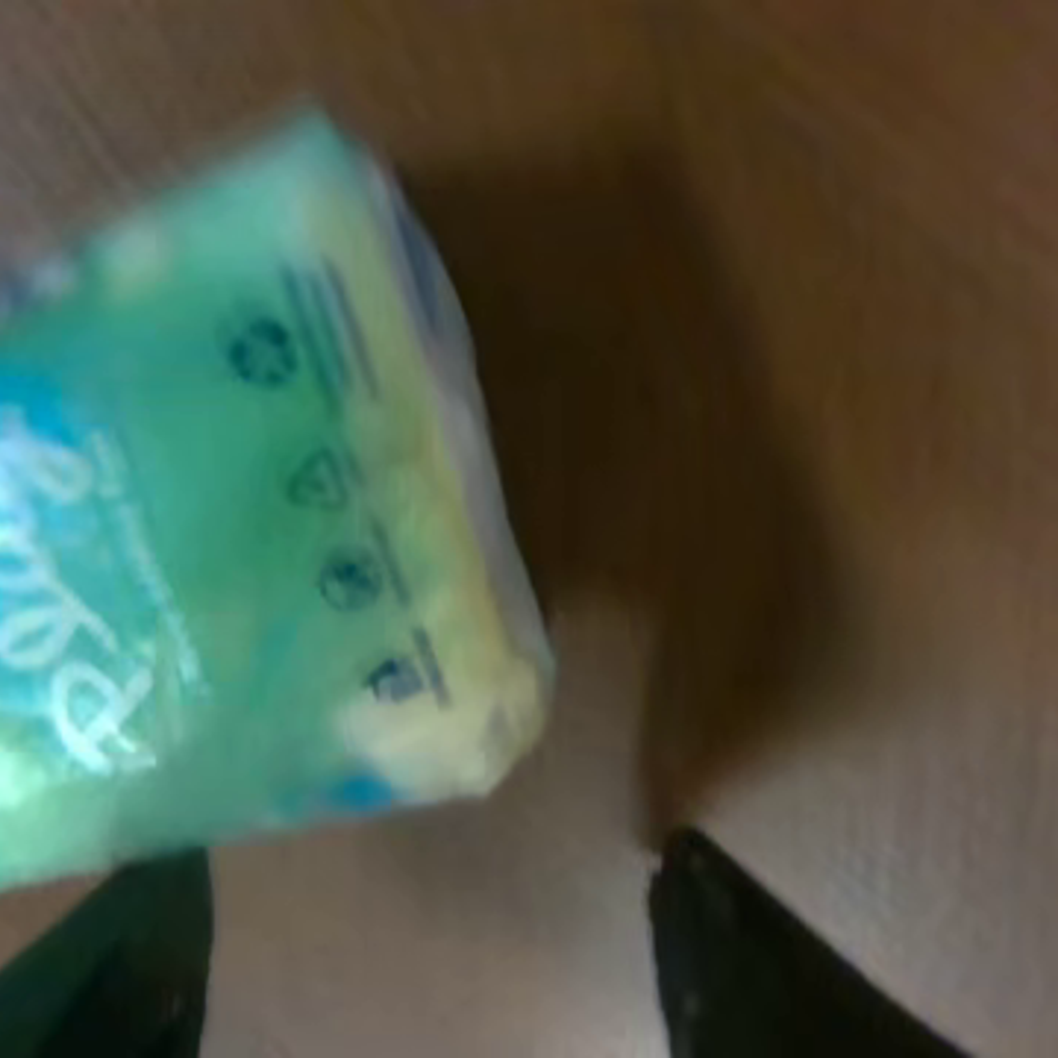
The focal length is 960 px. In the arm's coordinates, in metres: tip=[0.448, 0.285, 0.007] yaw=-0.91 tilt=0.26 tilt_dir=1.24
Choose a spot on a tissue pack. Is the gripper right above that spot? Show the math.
Tissue pack: pixel (86, 559)
Where the gripper would land: (443, 816)
Offset right in the image ≈ -0.023 m
Offset up in the image ≈ 0.036 m
Image right, in the arm's axes = (cos(yaw), sin(yaw)) = (cos(-0.91), sin(-0.91)) = (0.614, -0.790)
Image up, in the arm's axes = (-sin(yaw), cos(yaw)) = (0.790, 0.614)
Move = offset right × image right + offset up × image up = -0.023 × (0.614, -0.790) + 0.036 × (0.790, 0.614) = (0.014, 0.040) m
Target = tip + move = (0.448, 0.285) + (0.014, 0.040) = (0.462, 0.325) m
Length of the move = √(0.014² + 0.040²) = 0.042 m
Lined up (within 0.02 m)? 0.042 ≥ 0.02, so no
